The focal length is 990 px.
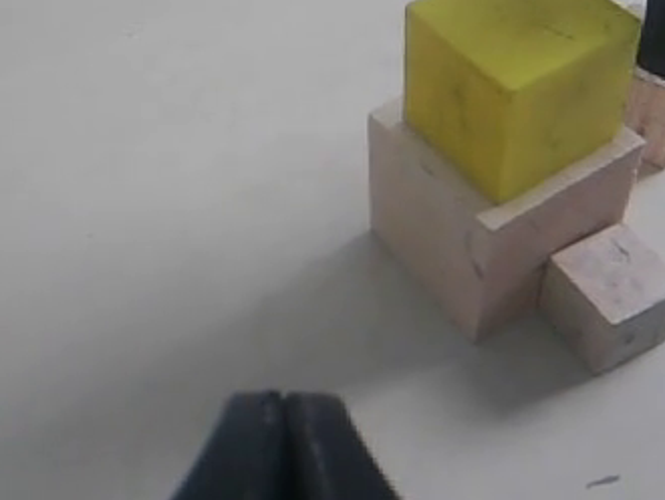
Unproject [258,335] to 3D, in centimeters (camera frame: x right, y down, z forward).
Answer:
(-3.3, 3.8, 44.6)

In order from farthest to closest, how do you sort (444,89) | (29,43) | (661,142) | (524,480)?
1. (29,43)
2. (661,142)
3. (524,480)
4. (444,89)

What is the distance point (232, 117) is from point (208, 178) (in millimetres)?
44

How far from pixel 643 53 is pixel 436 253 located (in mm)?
115

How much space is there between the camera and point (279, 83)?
545mm

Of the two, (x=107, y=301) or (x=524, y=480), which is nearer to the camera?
(x=524, y=480)

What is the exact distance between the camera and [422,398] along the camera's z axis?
0.425m

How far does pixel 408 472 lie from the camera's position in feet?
1.326

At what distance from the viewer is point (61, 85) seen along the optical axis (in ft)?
1.805

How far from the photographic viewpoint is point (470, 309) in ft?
1.395

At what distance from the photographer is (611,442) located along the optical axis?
0.410 metres

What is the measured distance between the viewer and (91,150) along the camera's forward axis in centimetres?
51.9

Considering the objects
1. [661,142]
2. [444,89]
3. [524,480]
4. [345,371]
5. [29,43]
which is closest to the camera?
[444,89]

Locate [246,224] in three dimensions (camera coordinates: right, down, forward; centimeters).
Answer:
(-4.2, -1.2, 48.4)

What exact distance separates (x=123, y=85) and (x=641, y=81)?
10.75 inches

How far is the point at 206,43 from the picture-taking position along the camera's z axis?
568 mm

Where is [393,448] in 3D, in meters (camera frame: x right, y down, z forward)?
(0.025, 0.081, 0.411)

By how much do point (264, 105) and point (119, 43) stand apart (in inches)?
4.07

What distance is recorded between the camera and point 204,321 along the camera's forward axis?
1.480ft

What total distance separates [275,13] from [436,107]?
23.1cm

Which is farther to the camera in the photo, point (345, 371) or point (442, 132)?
point (345, 371)

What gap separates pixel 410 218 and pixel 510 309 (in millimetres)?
58

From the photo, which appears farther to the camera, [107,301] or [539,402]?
[107,301]
